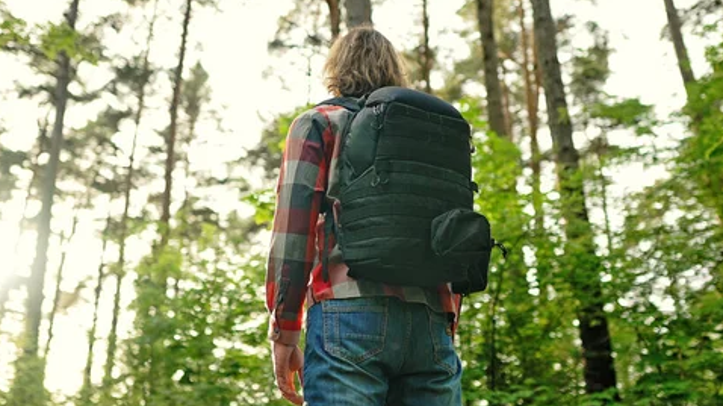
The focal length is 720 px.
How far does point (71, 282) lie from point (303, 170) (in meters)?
25.5

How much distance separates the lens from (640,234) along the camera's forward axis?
19.4ft

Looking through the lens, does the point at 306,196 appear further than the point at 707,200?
No

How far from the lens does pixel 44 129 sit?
2129 cm

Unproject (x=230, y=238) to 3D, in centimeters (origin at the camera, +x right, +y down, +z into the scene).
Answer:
(-153, 41, 834)

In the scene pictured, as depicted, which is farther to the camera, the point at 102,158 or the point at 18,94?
the point at 102,158

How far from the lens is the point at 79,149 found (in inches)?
850

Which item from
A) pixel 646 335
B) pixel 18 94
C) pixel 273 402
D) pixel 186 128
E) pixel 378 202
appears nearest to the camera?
pixel 378 202

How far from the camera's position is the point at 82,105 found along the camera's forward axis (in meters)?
17.5

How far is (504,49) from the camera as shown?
16754mm

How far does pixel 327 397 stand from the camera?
6.01 feet

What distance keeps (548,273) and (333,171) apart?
4.50m

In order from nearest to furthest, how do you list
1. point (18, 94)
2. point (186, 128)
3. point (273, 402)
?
1. point (273, 402)
2. point (18, 94)
3. point (186, 128)

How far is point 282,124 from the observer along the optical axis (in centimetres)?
792

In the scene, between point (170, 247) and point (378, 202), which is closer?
point (378, 202)

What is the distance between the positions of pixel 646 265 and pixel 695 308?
20.9 inches

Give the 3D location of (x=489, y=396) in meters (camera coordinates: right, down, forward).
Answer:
(1.00, 1.51, 5.67)

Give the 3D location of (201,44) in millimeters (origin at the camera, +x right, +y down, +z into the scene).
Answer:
(-4040, -4003, 17998)

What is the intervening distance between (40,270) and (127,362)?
6939 millimetres

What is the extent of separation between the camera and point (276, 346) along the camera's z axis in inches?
80.2

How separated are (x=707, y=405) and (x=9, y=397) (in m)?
6.82

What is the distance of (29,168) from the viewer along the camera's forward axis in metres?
21.3

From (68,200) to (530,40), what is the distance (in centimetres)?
1625
